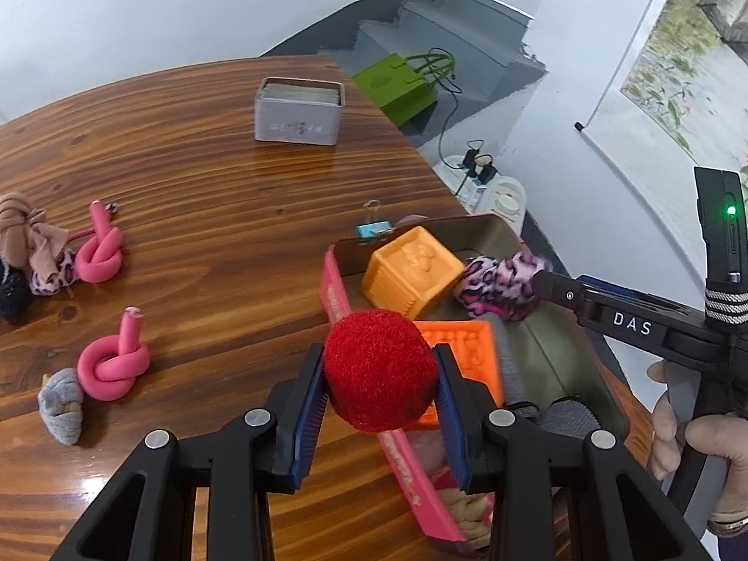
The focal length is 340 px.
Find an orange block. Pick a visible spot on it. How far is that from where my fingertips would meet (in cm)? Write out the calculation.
Where the fingertips would meet: pixel (379, 353), depth: about 13.1 cm
Orange block: pixel (413, 271), depth: about 24.9 cm
Ahead = object depth - fingertip depth = 24.9 - 13.1 = 11.8 cm
Right of the fingertips: about 2.5 cm
Down from the fingertips: about -3.0 cm
Total distance = sqrt(ahead^2 + right^2 + down^2) = sqrt(11.8^2 + 2.5^2 + (-3.0)^2) = 12.4 cm
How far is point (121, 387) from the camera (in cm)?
18.1
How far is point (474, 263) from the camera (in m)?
0.289
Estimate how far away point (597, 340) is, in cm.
102.8
